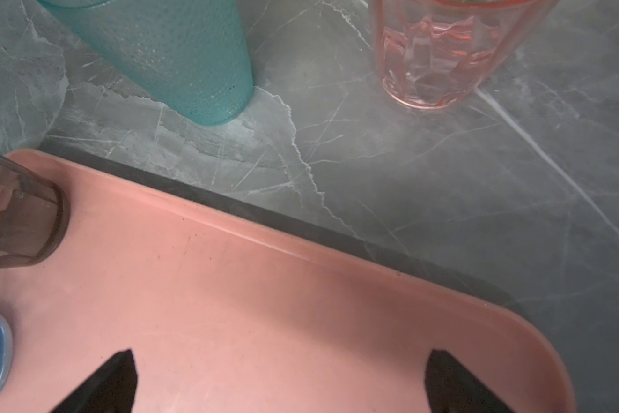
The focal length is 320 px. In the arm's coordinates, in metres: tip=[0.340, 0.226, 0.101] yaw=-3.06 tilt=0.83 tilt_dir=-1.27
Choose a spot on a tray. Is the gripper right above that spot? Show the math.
Tray: pixel (280, 338)
Going straight down, the gripper lands at: (310, 339)
Gap right in the picture ≈ -0.017 m
Gap up in the picture ≈ 0.000 m
Picture right, in the arm's axes = (cos(yaw), sin(yaw)) = (cos(-3.06), sin(-3.06)) = (-0.997, -0.082)
Picture up, in the arm's axes = (-sin(yaw), cos(yaw)) = (0.082, -0.997)
Move = gap right × picture right + gap up × picture up = -0.017 × (-0.997, -0.082) + 0.000 × (0.082, -0.997) = (0.017, 0.001) m
Target = tip + move = (0.340, 0.226) + (0.017, 0.001) = (0.357, 0.227) m
Distance to move = √(0.017² + 0.001²) = 0.017 m
Lined up (within 0.02 m)? 0.017 < 0.02, so yes
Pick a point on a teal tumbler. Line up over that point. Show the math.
Teal tumbler: pixel (165, 18)
Going straight down, the gripper lands at: (310, 339)
Gap right in the picture ≈ -0.042 m
Gap up in the picture ≈ 0.120 m
Picture right, in the arm's axes = (cos(yaw), sin(yaw)) = (cos(-3.06), sin(-3.06)) = (-0.997, -0.082)
Picture up, in the arm's axes = (-sin(yaw), cos(yaw)) = (0.082, -0.997)
Move = gap right × picture right + gap up × picture up = -0.042 × (-0.997, -0.082) + 0.120 × (0.082, -0.997) = (0.052, -0.116) m
Target = tip + move = (0.340, 0.226) + (0.052, -0.116) = (0.392, 0.110) m
Distance to move = √(0.052² + (-0.116)²) = 0.127 m
Already lined up (within 0.02 m)? 0.127 ≥ 0.02, so no
